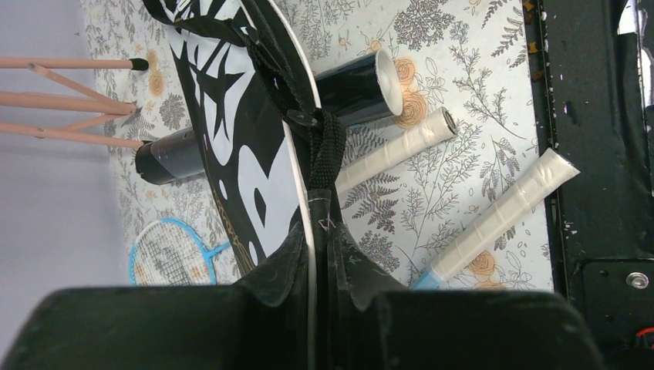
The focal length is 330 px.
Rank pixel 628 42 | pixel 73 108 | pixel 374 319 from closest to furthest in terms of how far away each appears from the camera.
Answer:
1. pixel 374 319
2. pixel 628 42
3. pixel 73 108

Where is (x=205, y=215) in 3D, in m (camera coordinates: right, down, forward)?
(-0.196, 0.043, 0.527)

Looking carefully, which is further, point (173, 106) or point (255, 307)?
point (173, 106)

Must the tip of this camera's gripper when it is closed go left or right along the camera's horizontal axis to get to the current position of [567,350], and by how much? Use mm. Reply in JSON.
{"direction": "right", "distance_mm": 24}

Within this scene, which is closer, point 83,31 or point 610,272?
point 610,272

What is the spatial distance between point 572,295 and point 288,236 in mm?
309

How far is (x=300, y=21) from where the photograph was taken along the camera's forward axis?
0.403 metres

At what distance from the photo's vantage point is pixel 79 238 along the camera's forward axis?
1.977 feet

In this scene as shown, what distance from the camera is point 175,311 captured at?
0.105 ft

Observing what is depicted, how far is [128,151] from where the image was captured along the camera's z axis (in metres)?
0.607

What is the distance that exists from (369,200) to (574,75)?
0.224 metres

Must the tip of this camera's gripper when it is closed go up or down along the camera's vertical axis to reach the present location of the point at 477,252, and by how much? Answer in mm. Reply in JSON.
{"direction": "down", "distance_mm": 44}

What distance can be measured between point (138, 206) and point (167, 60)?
10.66 inches

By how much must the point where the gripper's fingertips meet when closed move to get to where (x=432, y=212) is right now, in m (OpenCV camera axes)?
(0.113, 0.007, 0.206)

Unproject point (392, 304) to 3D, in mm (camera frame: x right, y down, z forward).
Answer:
(6, 11, 33)

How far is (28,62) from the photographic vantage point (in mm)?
423

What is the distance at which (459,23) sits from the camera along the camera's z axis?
320 mm

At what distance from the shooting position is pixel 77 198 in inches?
23.84

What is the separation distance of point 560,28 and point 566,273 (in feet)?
0.714

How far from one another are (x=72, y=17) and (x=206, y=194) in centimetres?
46.4

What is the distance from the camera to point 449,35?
32.6 centimetres

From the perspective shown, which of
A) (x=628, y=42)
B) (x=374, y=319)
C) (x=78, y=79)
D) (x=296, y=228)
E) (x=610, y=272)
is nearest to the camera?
(x=374, y=319)

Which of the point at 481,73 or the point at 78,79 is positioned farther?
the point at 78,79

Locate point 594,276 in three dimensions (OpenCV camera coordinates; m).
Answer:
(0.236, 0.078, 0.291)

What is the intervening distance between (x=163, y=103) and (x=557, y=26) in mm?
537

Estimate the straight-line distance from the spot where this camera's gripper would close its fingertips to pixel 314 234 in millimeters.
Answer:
30

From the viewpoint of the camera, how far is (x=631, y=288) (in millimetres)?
279
